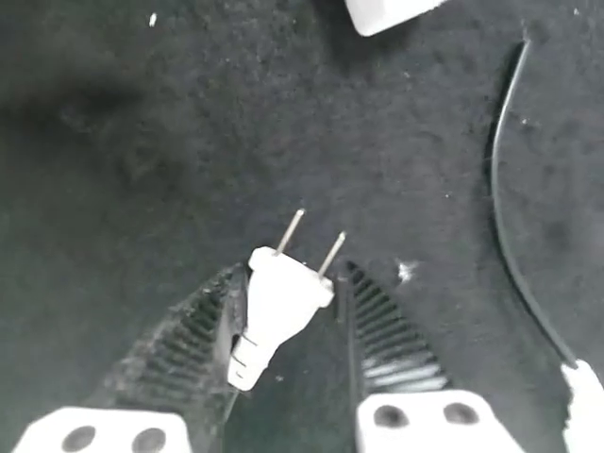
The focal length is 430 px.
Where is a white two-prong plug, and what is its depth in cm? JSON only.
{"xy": [288, 292], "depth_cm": 11.5}
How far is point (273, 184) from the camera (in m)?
0.13
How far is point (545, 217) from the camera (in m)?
0.17
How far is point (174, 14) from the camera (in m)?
0.11
